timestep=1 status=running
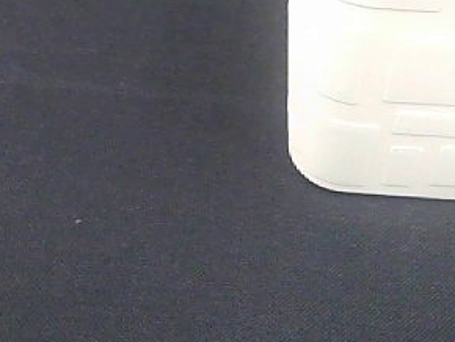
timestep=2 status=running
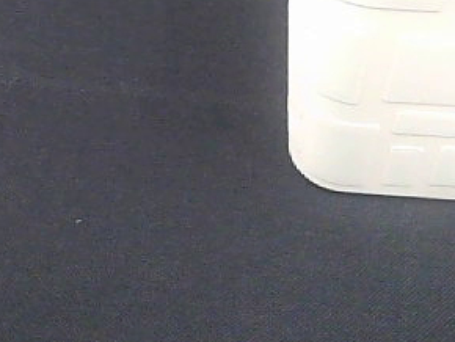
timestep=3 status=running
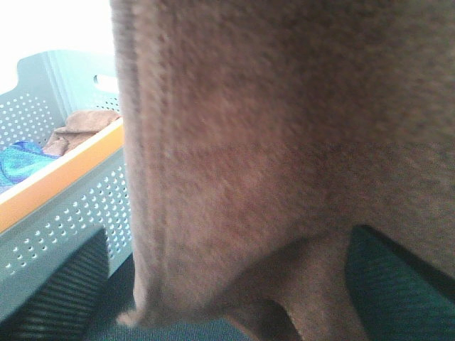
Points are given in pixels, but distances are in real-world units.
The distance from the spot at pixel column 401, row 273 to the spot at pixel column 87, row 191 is eleven inches.
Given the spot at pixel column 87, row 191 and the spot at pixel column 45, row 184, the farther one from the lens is the spot at pixel column 87, row 191.
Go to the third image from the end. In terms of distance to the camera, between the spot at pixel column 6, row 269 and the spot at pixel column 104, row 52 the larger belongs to the spot at pixel column 104, row 52.
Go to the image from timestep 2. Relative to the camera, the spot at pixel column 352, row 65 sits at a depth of fourteen inches.
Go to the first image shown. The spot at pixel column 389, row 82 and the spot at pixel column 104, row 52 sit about nine inches from each other.
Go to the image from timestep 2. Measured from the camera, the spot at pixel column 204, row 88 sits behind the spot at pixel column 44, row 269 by three inches.
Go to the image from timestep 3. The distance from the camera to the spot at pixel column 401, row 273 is four inches.
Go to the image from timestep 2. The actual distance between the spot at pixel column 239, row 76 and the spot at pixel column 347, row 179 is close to four inches.
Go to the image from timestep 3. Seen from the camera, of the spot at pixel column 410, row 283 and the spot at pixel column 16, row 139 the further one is the spot at pixel column 16, row 139.
